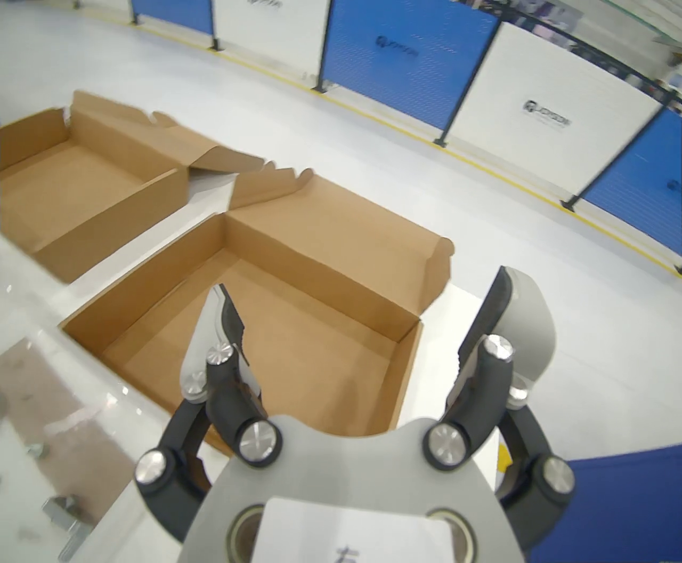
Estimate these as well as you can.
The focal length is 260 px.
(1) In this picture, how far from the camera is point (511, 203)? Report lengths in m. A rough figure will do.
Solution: Its depth is about 2.36m.
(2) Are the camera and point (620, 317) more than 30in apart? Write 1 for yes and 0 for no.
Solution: 1
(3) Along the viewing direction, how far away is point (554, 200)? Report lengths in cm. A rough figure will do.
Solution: I'd say 268cm.
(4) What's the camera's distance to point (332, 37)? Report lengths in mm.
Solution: Roughly 2533mm from the viewpoint.
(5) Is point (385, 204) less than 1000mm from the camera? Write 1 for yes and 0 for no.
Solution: 0
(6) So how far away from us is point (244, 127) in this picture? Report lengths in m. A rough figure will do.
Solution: That's 2.03m.
